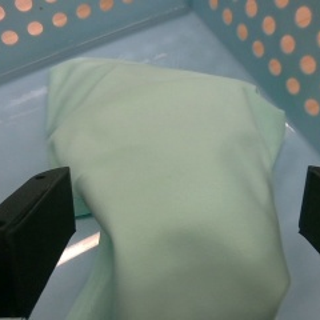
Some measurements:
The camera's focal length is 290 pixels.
> Estimate depth: the green cloth at (168, 193).
~8.2 cm
> Along the viewing direction, how far away is the spot at pixel (311, 40)?
~13.0 cm
> If you stretched a string from the green cloth at (168, 193) straight to the spot at pixel (319, 307), how long would it be?
~9.8 cm
> Is the separation between the spot at pixel (319, 307) and the camera under 7 cm? Reply YES or NO.
NO
> Find the distance between the spot at pixel (150, 175) and the camera.
~8.9 cm
> What's the range from the camera to the spot at pixel (42, 14)?
~16.1 cm
> What's the depth of the spot at pixel (228, 228) in this frame?
~7.4 cm
> What depth does the camera see the spot at pixel (136, 86) at?
~12.4 cm
